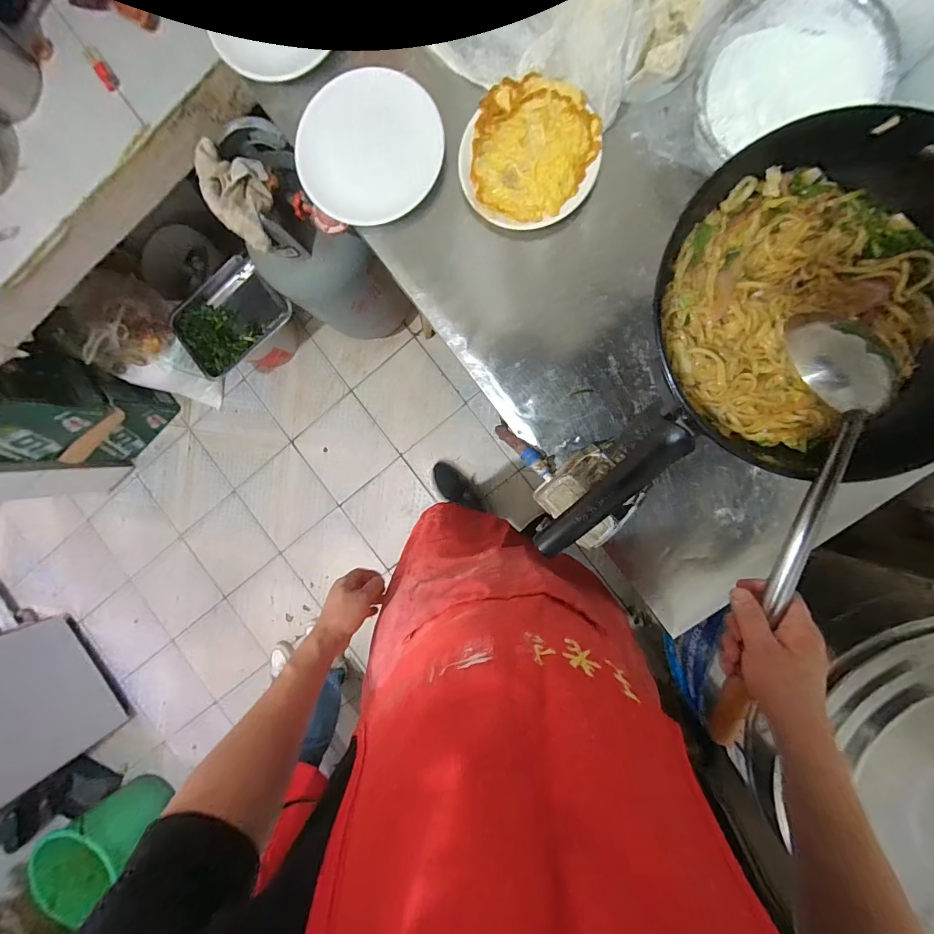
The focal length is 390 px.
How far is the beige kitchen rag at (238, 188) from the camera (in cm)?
72.9
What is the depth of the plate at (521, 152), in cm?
56.6
